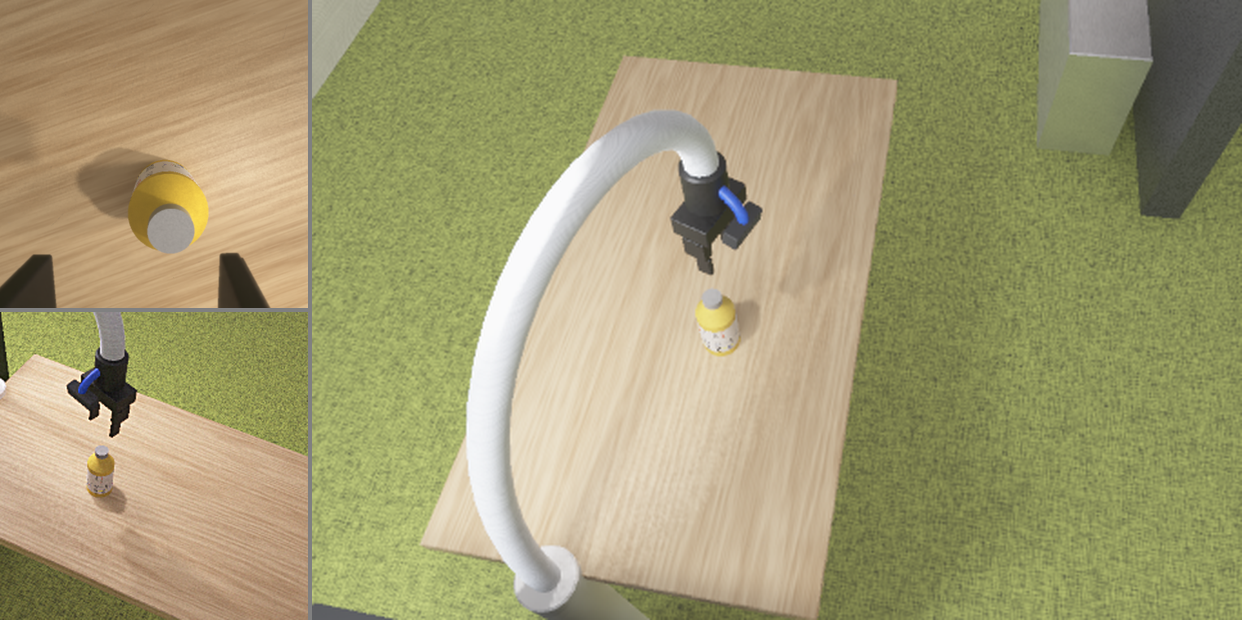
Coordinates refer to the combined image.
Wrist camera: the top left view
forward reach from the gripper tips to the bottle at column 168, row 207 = 4.0 inches
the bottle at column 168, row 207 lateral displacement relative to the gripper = right by 0.4 inches
